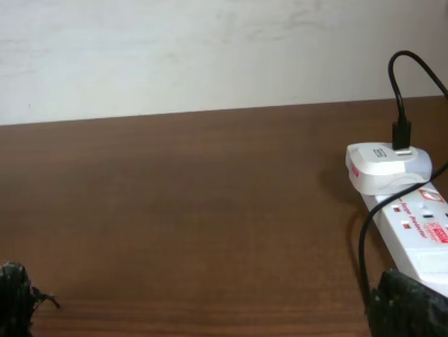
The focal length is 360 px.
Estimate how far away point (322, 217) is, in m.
0.364
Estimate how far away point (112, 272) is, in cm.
32.5
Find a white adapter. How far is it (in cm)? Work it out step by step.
Position in the image: (388, 170)
Edges: (388, 144), (388, 193)
Size in the image = 193 - 144 = 49 px
True size ≈ 4.8 cm
Distance from the camera = focal length · true size / size in the image = 360 · 4.8 / 49 = 35.3 cm
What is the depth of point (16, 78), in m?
0.616
